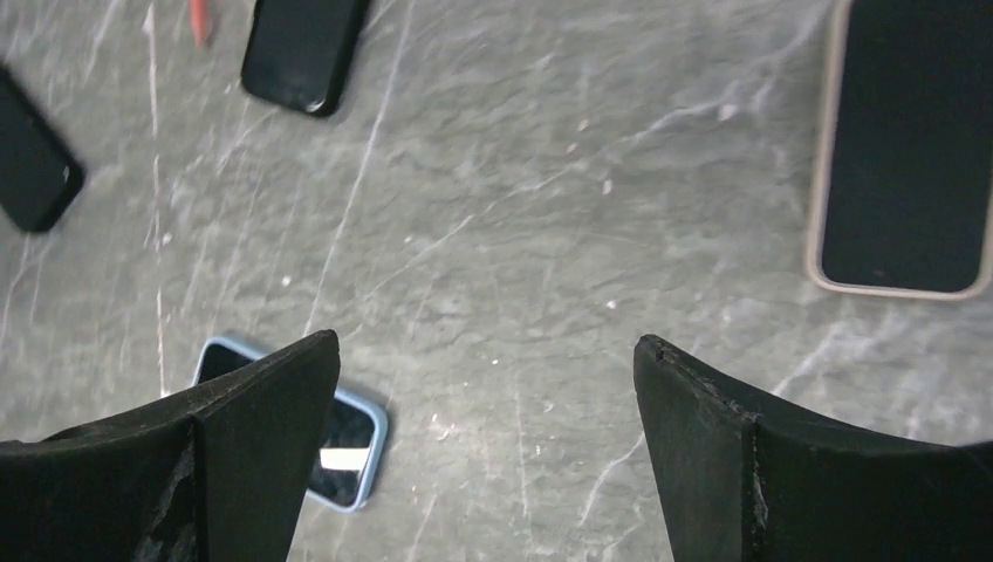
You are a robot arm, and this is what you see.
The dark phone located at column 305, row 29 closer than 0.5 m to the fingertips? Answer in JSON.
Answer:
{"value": true}
